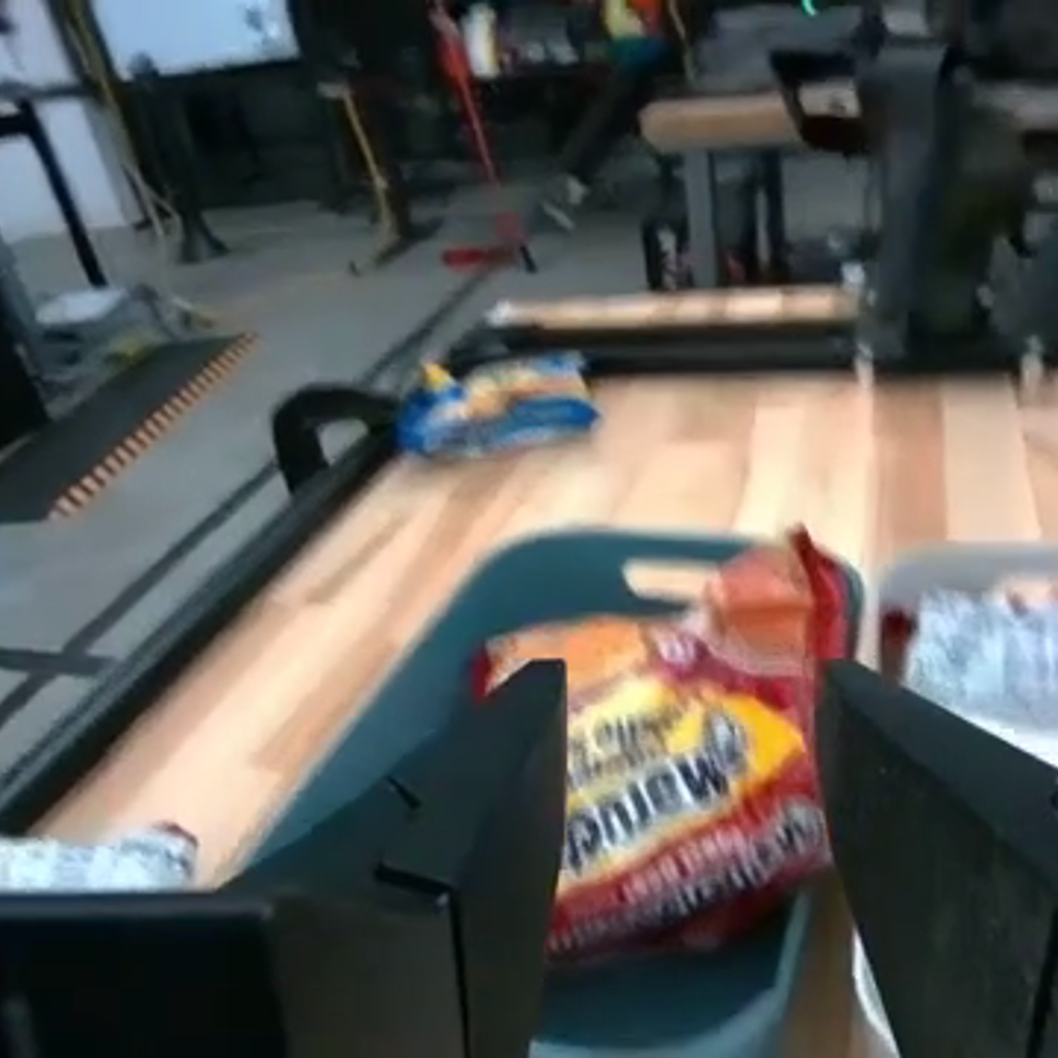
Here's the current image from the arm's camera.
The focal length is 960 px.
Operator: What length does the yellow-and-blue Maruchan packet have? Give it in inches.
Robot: 5.1
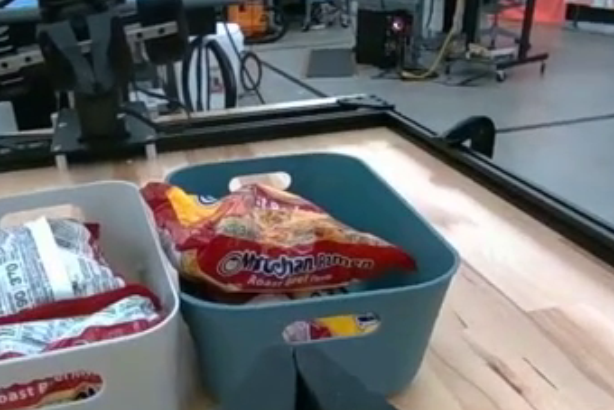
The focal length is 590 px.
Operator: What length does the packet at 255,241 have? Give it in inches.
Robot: 4.9
